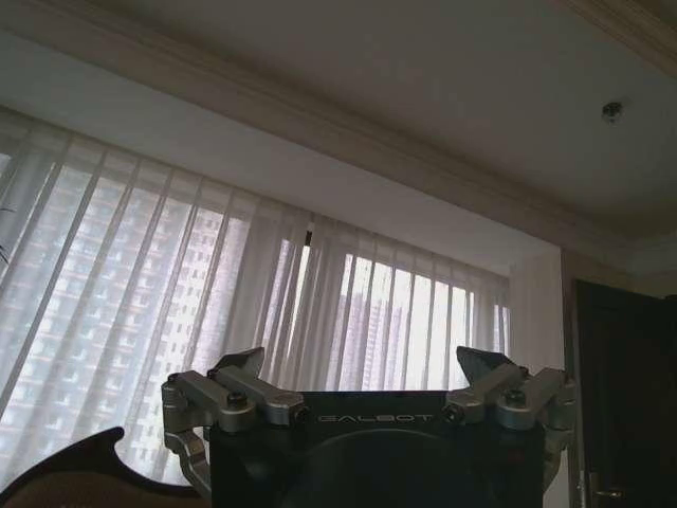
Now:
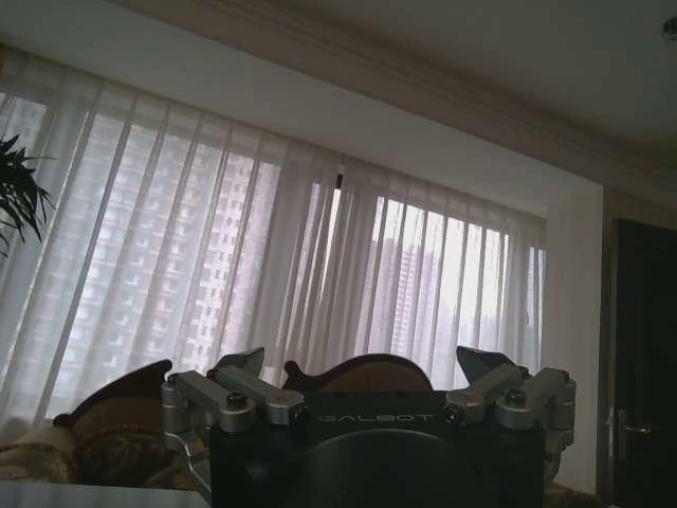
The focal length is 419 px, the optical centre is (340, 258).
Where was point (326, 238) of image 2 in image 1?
[294, 294]
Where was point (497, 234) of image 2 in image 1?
[463, 292]
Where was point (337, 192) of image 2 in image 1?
[307, 248]
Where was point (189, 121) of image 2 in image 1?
[159, 176]
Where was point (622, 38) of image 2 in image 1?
[569, 117]
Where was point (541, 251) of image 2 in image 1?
[505, 309]
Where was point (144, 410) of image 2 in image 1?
[88, 481]
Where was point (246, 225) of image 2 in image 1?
[213, 280]
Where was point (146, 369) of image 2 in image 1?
[94, 434]
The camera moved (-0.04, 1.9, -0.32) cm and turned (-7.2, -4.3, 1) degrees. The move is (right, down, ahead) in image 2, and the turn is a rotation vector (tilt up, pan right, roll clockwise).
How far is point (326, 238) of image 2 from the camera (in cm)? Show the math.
Match in image 1: (294, 294)
Lens distortion: small
With the camera's turn undone = (294, 294) rotated by (7.2, 4.3, -1) degrees = (326, 242)
Shift in y = 242 - 238 = 4 px, too small to triangulate
Depth by eye ≈ 270.6 cm
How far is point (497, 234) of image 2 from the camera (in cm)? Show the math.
Match in image 1: (463, 292)
Lens distortion: small
With the camera's turn undone = (463, 292) rotated by (7.2, 4.3, -1) degrees = (498, 237)
Shift in y = 237 - 234 = 3 px, too small to triangulate
Depth by eye ≈ 319.6 cm
